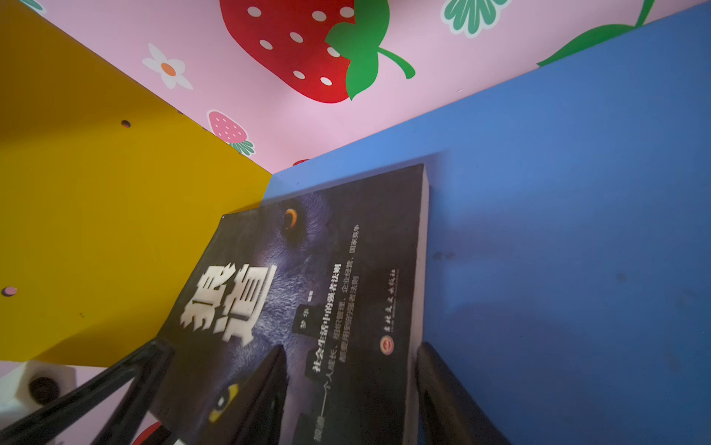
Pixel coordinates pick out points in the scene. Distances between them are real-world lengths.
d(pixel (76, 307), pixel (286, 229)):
0.158 m
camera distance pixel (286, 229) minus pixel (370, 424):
0.090 m
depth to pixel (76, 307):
0.176 m
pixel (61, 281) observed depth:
0.172 m
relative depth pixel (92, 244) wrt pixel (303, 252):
0.030 m
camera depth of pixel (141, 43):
0.326 m
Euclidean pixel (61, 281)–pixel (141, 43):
0.308 m
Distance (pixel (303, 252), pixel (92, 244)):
0.165 m
